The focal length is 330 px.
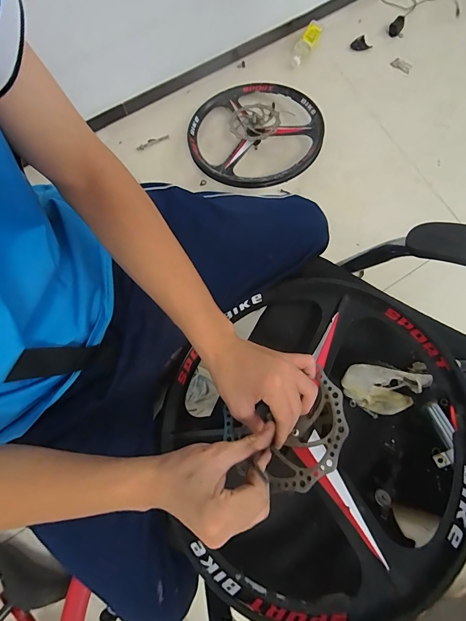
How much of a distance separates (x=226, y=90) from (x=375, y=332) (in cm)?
97.2

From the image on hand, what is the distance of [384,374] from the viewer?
43.8 centimetres

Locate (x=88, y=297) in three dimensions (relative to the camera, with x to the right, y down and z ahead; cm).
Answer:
(-17.9, -1.7, 42.1)

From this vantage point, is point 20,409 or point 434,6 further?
point 434,6

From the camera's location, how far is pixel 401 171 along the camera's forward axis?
104.1cm

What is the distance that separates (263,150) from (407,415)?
93.6 cm

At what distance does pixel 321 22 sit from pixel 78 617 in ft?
6.169

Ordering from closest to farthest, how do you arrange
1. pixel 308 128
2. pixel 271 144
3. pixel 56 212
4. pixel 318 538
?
pixel 56 212
pixel 318 538
pixel 308 128
pixel 271 144

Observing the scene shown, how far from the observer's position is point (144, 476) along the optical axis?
315mm

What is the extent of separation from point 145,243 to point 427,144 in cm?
117.4

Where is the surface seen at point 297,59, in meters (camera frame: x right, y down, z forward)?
(0.221, -0.854, 1.088)

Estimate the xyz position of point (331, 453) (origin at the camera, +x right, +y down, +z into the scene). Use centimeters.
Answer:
(10.7, 15.5, 36.9)

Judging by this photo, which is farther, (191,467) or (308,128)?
(308,128)

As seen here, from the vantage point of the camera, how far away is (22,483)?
31.4cm

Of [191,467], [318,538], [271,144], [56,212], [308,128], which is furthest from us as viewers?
[271,144]

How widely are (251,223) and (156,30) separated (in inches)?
34.36

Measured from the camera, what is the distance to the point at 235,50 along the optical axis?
1.116 m

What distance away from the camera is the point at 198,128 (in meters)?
1.040

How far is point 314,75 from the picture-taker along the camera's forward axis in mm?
1094

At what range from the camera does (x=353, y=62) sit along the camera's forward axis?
114.1 cm

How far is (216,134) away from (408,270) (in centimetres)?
74.4

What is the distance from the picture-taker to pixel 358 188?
1026mm
